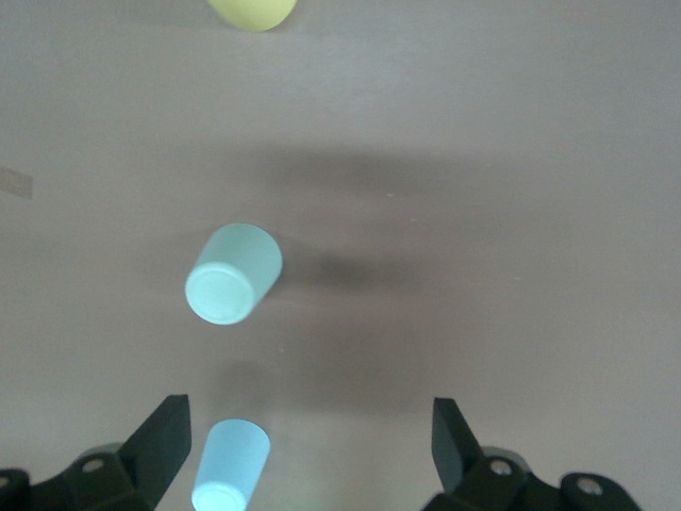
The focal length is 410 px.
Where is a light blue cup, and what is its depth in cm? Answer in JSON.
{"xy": [239, 263], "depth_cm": 33.5}
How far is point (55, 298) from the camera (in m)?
0.430
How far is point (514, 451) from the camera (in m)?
0.489
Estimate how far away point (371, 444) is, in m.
0.492
